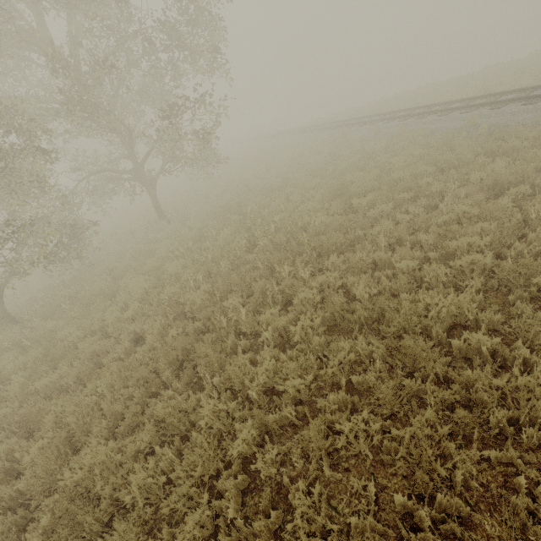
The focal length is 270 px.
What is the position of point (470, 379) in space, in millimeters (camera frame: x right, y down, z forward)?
(2546, 1384, 3445)

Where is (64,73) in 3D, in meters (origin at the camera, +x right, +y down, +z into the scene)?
(-6.65, -6.38, 8.74)

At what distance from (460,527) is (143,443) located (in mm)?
4286

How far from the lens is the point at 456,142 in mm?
10156

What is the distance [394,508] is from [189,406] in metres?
3.10

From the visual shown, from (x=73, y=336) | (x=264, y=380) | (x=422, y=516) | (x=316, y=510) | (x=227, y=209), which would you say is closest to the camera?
(x=422, y=516)

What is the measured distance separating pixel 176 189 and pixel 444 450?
26232 millimetres

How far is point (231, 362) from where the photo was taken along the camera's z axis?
5039 mm

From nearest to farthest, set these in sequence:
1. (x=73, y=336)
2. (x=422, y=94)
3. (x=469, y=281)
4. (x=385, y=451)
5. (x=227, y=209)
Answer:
1. (x=385, y=451)
2. (x=469, y=281)
3. (x=73, y=336)
4. (x=227, y=209)
5. (x=422, y=94)

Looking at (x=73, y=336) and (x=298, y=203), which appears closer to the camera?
(x=73, y=336)

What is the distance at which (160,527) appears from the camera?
3494mm

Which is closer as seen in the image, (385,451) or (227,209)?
(385,451)

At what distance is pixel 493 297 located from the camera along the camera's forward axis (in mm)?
4648

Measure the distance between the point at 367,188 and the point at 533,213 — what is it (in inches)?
195

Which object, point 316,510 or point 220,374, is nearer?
point 316,510

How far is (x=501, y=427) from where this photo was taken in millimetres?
3076

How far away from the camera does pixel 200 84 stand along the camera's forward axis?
11.3m

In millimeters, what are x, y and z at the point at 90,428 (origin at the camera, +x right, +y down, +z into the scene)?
(-3307, 2903, 4980)

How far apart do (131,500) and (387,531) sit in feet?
10.9

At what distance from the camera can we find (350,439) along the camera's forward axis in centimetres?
326

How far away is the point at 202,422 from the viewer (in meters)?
3.82
